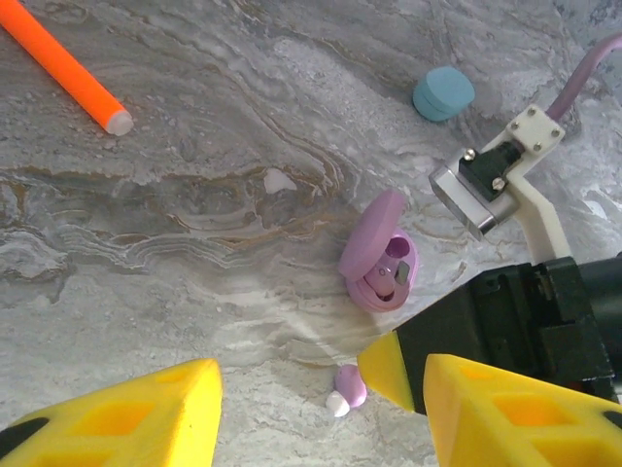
<question>What is the full left/right, up/down, forward/back move of the jaws toward the orange stick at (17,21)?
[1] 159 millimetres to the left, 86 millimetres down and 156 millimetres forward
[2] 159 millimetres to the right, 86 millimetres up and 156 millimetres forward
[3] 159 millimetres to the right, 86 millimetres down and 156 millimetres forward
[4] 159 millimetres to the left, 86 millimetres up and 156 millimetres forward</question>
<answer>[4]</answer>
<question>Is my end effector aligned on the pink oval charging case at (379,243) inside 20 millimetres?
[1] Yes
[2] No</question>
<answer>[2]</answer>
<question>How much further along its pointing direction must the tool tip go to reach the level of the pink oval charging case?
[1] 52 millimetres
[2] 105 millimetres</question>
<answer>[2]</answer>
